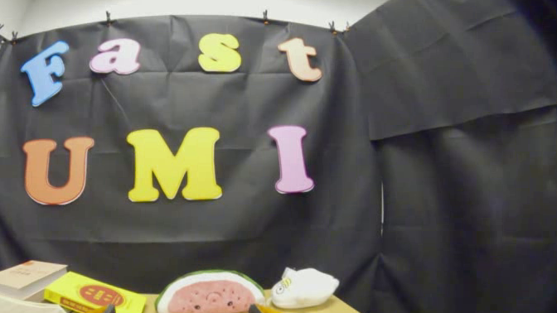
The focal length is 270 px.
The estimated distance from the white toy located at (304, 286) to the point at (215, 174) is 58 cm.
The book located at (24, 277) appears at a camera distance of 40 cm.
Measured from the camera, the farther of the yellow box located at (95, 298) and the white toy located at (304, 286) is the white toy.
